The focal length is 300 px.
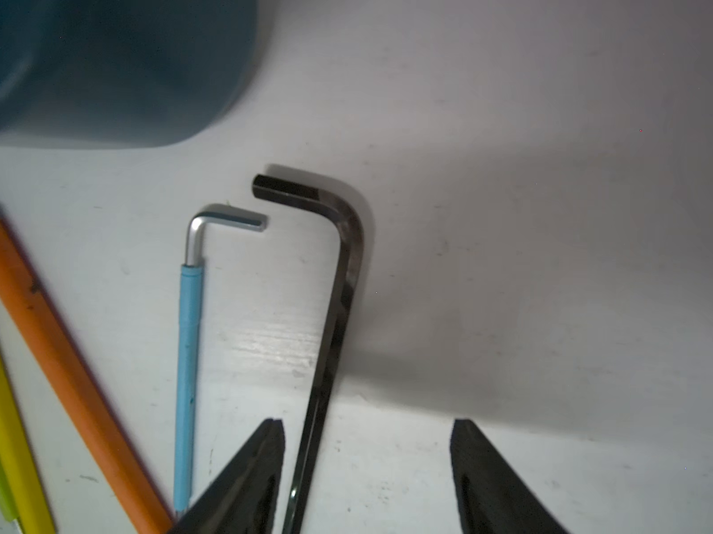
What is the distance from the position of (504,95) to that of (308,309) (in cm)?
9.7

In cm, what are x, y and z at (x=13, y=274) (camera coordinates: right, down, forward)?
(-14.3, 0.3, 12.6)

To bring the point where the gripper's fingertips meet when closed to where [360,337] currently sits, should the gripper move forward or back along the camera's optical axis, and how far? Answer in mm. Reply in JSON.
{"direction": "forward", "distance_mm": 23}

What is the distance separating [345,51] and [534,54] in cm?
5.9

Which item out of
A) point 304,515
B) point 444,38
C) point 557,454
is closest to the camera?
point 444,38

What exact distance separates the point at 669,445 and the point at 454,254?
10.4cm

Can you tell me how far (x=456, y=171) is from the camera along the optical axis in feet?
0.332

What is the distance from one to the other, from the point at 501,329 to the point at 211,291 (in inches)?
4.47

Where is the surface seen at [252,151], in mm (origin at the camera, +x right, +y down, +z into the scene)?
(-37, -38, 107)

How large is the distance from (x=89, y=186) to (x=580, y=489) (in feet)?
0.734

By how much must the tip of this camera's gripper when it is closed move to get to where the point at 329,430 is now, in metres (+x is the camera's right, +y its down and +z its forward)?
(-0.013, 0.014, 0.032)

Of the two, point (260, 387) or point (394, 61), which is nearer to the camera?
point (394, 61)

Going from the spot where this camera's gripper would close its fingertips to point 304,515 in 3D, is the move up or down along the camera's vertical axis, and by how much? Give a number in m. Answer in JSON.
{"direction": "down", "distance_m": 0.055}

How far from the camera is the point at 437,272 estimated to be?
11.0 centimetres

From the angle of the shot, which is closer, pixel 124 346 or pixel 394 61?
pixel 394 61

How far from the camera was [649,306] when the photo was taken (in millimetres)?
102

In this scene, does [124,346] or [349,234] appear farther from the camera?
[124,346]

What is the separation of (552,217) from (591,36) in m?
0.052

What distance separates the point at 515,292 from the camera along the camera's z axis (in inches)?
4.23

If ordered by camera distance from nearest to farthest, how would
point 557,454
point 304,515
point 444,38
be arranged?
point 444,38 < point 557,454 < point 304,515

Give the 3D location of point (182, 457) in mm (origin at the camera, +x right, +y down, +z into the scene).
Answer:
(-79, 81, 138)

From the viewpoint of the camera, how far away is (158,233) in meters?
0.120

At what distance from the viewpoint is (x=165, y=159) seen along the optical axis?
0.112 metres

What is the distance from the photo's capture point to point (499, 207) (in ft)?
0.336

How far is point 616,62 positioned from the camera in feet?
0.297

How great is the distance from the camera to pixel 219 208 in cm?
11.4

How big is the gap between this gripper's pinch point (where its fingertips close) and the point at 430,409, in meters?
0.037
